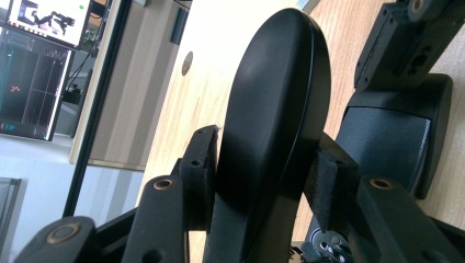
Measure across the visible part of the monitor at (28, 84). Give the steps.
True size ≈ 59.5 cm
Edges: (20, 135), (36, 39)
Apparent size = sqrt((36 - 20)^2 + (135 - 39)^2) = 97 px
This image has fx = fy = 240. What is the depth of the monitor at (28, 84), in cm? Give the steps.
Depth = focal length * true size / apparent size = 240 * 59.5 / 97 = 147.2 cm
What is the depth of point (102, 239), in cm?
6.2
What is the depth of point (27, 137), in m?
1.46
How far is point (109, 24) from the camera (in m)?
1.14
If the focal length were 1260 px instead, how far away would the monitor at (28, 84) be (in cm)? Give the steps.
Depth = focal length * true size / apparent size = 1260 * 59.5 / 97 = 772.9 cm
